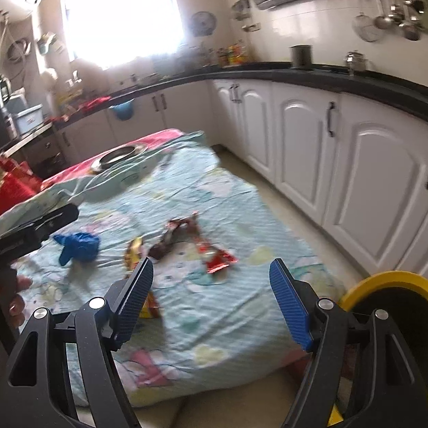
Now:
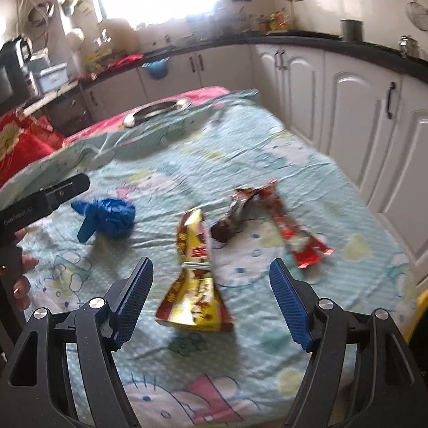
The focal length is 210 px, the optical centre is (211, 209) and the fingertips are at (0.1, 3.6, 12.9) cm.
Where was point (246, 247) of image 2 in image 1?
[174, 262]
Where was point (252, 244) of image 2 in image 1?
[178, 259]
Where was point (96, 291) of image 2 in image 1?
[73, 299]
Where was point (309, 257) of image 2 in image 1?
[217, 265]
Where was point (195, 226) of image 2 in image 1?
[136, 248]
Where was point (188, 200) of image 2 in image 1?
[137, 231]
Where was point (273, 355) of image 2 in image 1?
[189, 334]
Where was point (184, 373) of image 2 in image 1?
[129, 347]
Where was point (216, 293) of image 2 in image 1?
[151, 293]
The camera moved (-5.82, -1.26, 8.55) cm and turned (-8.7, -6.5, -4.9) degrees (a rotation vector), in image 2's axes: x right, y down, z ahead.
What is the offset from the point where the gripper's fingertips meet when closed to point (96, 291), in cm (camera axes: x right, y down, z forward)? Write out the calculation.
Match in image 1: (73, 299)
Lens distortion: too large to triangulate
Depth by eye: about 18.8 cm
Right of the camera: about -12.3 cm
Down from the camera: about 8.8 cm
Offset = (right, down, depth) - fingertips = (-12.3, 8.8, 18.8) - (0.1, 3.6, 12.9) = (-12.4, 5.2, 5.9) cm
Between the fingers? no
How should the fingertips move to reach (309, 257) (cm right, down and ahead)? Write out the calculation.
Match in image 1: (217, 265)
Lens distortion: too large to triangulate
Depth by eye: about 17.3 cm
Right of the camera: about 9.0 cm
Down from the camera: about 4.4 cm
Offset = (right, down, depth) - fingertips = (9.0, 4.4, 17.3) - (0.1, 3.6, 12.9) = (8.9, 0.8, 4.4) cm
Between the fingers? no
